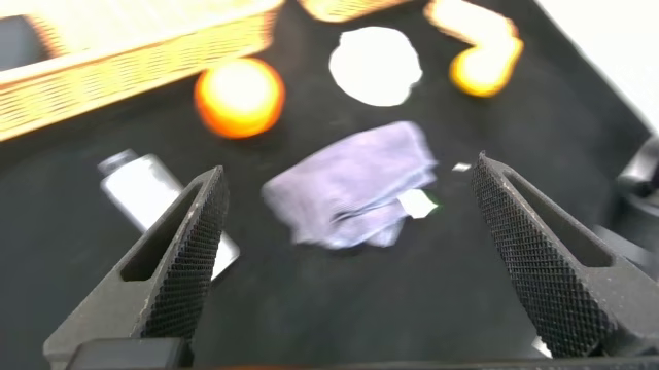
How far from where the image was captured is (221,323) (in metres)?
0.270

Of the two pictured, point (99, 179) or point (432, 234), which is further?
point (432, 234)

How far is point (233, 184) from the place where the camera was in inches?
12.61

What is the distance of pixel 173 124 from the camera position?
0.326 metres

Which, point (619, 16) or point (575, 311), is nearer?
point (575, 311)

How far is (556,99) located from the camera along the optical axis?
576mm

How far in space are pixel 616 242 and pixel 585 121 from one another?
211mm

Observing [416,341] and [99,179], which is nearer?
[99,179]

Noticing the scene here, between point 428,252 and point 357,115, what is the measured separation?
0.591 ft

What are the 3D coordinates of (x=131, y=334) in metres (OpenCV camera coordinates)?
(-0.037, 0.029, 0.063)

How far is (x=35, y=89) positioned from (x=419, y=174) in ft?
1.182

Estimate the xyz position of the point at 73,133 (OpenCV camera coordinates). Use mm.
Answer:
(-221, -45, 292)

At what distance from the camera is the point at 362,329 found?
0.309 meters

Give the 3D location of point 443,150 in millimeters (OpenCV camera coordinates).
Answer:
(157, -44, 435)

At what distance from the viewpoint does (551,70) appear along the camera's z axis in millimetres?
608

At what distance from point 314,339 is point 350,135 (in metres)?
0.222

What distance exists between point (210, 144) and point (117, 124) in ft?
0.277

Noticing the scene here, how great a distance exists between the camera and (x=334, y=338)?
297mm

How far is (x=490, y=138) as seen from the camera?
478mm

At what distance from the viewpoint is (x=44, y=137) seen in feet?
0.929

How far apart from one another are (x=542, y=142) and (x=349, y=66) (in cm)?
33.1

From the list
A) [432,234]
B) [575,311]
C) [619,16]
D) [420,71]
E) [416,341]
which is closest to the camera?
[575,311]

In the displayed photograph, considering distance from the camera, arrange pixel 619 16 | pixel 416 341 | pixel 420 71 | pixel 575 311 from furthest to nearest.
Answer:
pixel 619 16, pixel 420 71, pixel 416 341, pixel 575 311
